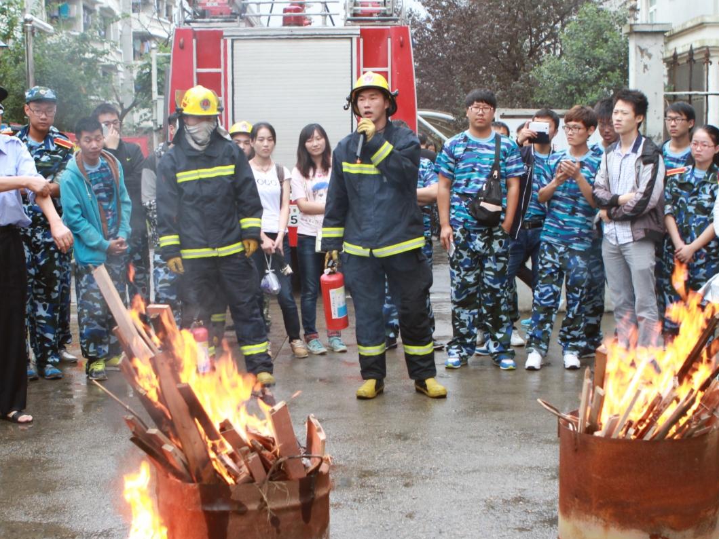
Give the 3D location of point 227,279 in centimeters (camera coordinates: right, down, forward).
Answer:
(-92, 7, 711)

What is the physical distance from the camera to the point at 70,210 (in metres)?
7.63

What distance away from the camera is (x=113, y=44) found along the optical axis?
3609cm

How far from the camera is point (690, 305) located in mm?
4657

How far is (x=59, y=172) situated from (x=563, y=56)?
16816mm

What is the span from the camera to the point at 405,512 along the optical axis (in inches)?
183

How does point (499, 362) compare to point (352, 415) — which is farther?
point (499, 362)

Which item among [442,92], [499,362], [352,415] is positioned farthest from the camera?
[442,92]

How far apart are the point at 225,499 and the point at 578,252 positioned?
4913 mm

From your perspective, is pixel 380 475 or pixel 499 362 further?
pixel 499 362

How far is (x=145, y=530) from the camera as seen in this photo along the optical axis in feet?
12.4

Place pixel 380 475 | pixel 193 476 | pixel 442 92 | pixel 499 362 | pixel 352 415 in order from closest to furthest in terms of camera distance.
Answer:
pixel 193 476, pixel 380 475, pixel 352 415, pixel 499 362, pixel 442 92

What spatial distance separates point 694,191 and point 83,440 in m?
4.97

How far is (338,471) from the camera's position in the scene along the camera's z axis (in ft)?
17.4

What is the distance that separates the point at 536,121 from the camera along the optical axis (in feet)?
29.3

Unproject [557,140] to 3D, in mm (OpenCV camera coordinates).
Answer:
(3444, -2234, 17524)

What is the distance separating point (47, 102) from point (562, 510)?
5228 mm

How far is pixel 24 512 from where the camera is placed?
478 centimetres

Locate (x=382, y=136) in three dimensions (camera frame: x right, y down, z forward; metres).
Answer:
(0.16, -0.89, 6.79)

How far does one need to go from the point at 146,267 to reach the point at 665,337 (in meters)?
4.44

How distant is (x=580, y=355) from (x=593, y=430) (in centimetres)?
414

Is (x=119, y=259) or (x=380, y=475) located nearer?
(x=380, y=475)

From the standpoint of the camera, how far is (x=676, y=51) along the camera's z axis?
20.4m
